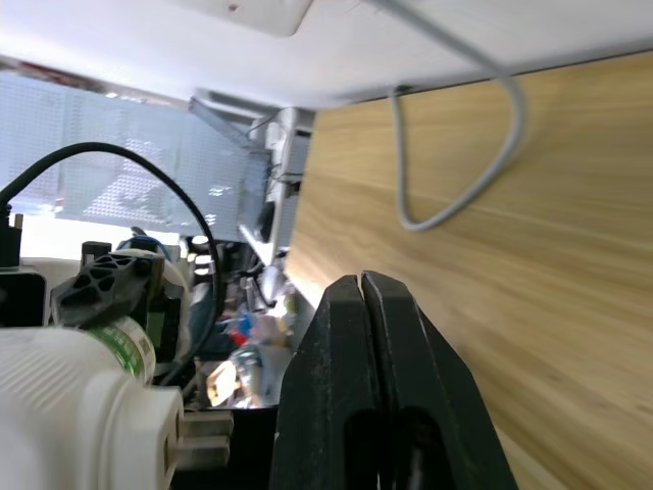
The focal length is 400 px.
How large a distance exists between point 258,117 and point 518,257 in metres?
0.947

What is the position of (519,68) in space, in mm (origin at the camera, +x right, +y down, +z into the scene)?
(158, -145, 316)

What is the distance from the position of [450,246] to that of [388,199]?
124mm

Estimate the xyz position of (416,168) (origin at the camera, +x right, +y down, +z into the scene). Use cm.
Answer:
(9.2, -7.9, 39.9)

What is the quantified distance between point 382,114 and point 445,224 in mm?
198

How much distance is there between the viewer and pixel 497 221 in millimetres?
292

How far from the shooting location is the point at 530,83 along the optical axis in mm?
276

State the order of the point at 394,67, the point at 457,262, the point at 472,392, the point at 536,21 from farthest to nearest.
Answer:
the point at 394,67 → the point at 457,262 → the point at 536,21 → the point at 472,392

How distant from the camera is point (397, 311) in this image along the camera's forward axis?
0.074 metres

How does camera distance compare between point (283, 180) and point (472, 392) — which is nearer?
point (472, 392)

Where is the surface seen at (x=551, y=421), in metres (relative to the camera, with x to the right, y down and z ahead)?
(0.134, 0.102, 0.233)

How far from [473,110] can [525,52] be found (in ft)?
0.188

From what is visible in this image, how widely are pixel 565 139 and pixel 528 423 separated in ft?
0.591

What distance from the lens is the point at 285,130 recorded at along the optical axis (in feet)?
3.020

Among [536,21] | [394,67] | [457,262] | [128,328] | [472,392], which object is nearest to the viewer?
[472,392]

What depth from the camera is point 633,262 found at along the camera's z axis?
204 millimetres

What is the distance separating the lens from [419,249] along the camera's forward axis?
0.376 metres

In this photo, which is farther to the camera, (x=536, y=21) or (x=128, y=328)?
(x=536, y=21)

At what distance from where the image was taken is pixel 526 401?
249mm

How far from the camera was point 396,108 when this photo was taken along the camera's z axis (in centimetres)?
43.6

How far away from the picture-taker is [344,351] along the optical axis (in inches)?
2.58

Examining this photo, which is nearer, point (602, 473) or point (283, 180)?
point (602, 473)

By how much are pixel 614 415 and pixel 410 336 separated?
0.203 m
